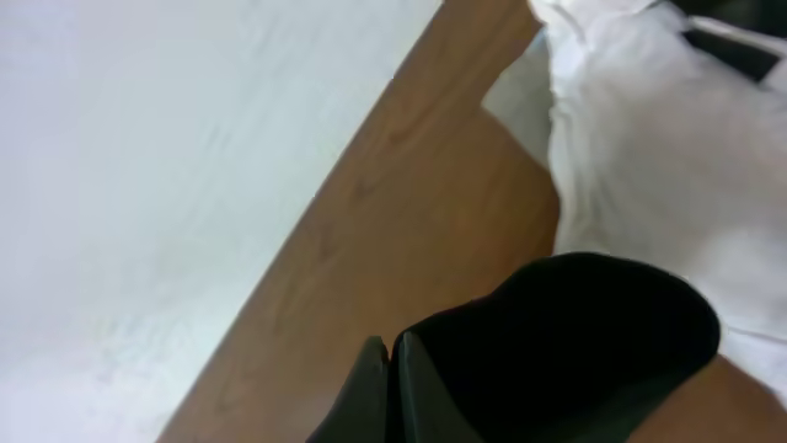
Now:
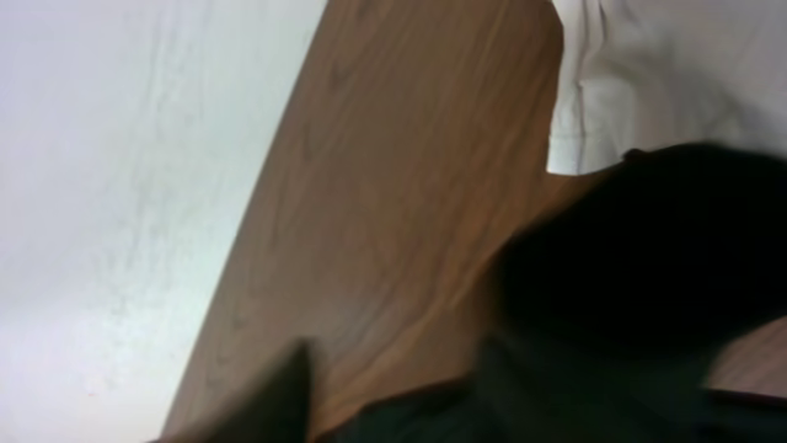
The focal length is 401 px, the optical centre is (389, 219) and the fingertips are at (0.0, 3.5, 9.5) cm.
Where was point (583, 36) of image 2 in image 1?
[578, 209]
